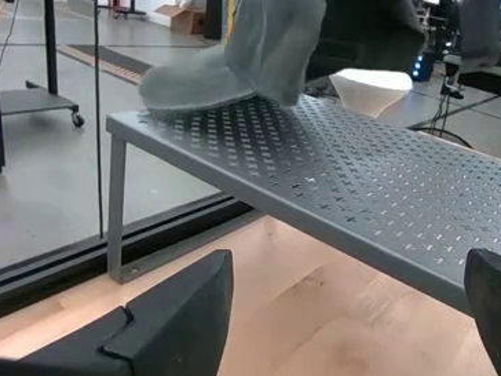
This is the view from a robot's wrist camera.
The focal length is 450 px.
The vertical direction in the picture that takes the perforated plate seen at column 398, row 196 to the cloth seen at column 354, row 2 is up.
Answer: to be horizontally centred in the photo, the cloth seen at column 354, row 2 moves left.
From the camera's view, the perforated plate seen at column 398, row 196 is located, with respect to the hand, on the right.
